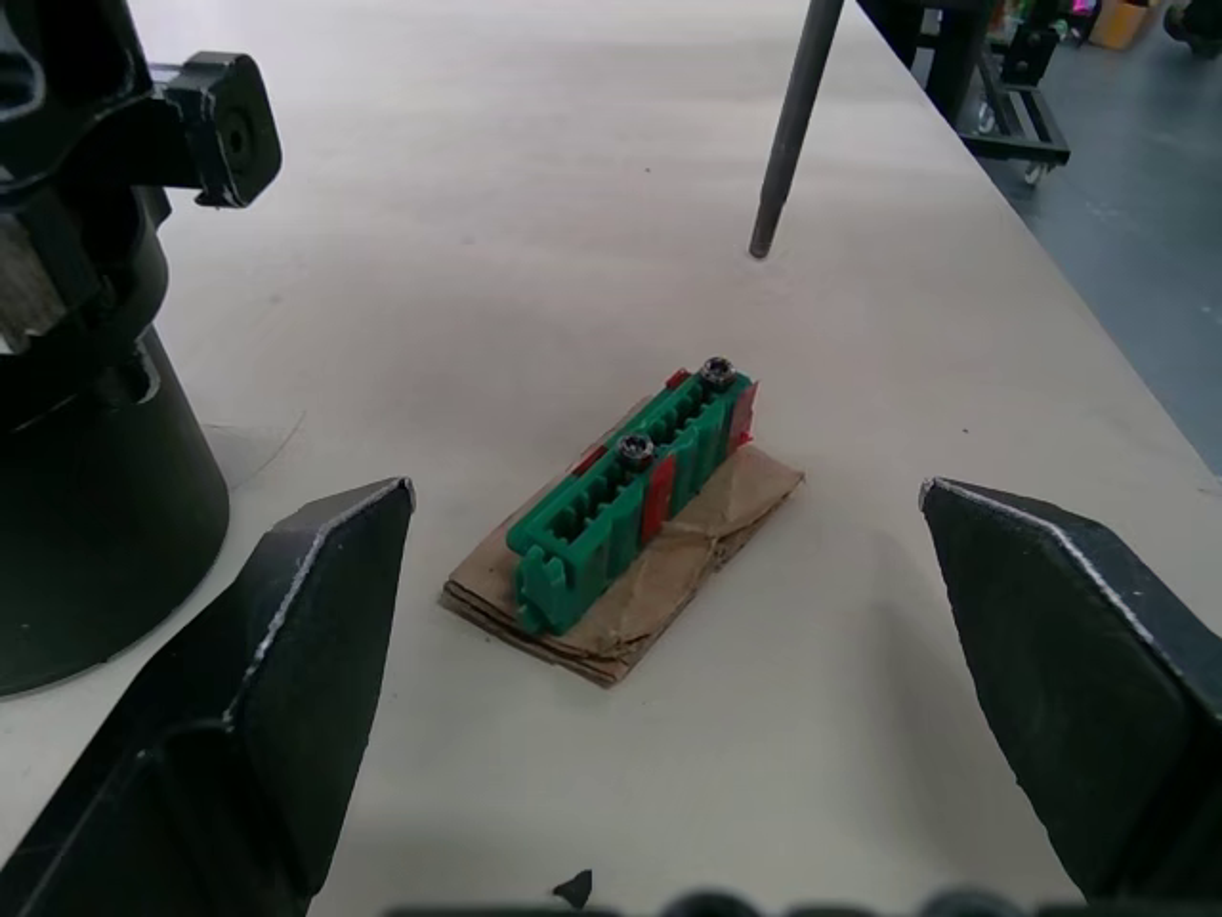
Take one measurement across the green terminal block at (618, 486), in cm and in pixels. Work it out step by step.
True size ~ 1.5 cm
Edge pixels: (586, 455), (661, 526)
Size in pixels = sqrt((661 - 586)**2 + (526 - 455)**2) = 103 px
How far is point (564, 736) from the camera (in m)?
0.089
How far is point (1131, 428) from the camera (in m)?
0.130
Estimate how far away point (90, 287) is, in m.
0.065
